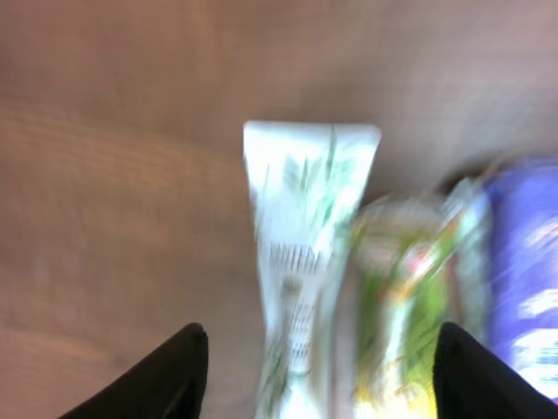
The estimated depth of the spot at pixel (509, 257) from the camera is 16 cm.
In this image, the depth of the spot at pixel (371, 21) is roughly 21 cm.
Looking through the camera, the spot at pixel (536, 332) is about 16 cm away.
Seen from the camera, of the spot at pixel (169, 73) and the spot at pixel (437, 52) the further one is the spot at pixel (169, 73).
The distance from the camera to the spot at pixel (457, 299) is 19 cm.
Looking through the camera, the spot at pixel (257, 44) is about 23 cm away.
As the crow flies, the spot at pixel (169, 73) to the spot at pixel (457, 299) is 22 cm.
